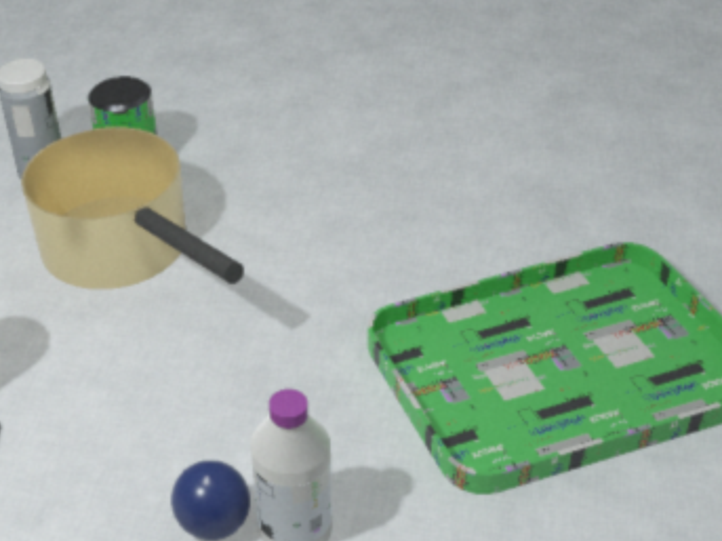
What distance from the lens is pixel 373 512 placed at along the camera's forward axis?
3.172ft

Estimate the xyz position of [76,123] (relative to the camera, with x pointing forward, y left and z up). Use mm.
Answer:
(1436, 364, 190)

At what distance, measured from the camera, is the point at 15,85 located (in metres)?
1.24

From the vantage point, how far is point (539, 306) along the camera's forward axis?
1.16 metres

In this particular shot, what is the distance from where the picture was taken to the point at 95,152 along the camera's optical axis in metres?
1.26

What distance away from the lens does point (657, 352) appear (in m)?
1.11

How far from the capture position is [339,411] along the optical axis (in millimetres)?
1055

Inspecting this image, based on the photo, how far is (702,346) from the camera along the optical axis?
3.682ft

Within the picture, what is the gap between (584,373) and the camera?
109.3 cm

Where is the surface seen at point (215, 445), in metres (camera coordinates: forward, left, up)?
(1.021, 0.131, -0.158)

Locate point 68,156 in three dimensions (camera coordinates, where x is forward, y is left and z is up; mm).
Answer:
(1251, 327, 128)

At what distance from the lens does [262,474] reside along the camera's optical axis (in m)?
0.88
